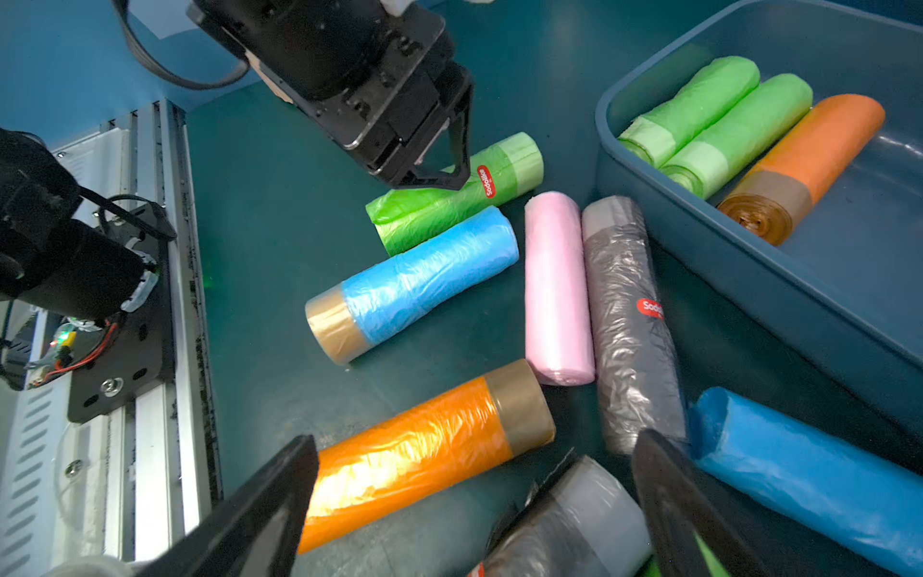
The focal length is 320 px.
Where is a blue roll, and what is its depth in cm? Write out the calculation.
Pixel: (742, 435)
Edge pixels: (794, 519), (834, 437)
Apparent span = sqrt((834 - 794)**2 + (519 - 437)**2) = 91 px
Real span ~ 4.1 cm
Depth = focal length * real span / apparent span = 320 * 4.1 / 91 = 14.4 cm
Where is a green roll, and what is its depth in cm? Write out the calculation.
Pixel: (411, 215)
Edge pixels: (377, 230), (539, 152)
Apparent span = sqrt((539 - 377)**2 + (230 - 152)**2) = 180 px
Real span ~ 14.7 cm
Depth = focal length * real span / apparent span = 320 * 14.7 / 180 = 26.1 cm
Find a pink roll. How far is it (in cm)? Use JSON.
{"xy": [559, 341], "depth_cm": 20.0}
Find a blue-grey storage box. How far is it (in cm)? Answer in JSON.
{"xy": [831, 289], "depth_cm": 16.1}
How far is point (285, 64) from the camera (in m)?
0.132
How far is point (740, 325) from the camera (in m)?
0.224
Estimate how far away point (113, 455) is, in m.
0.230
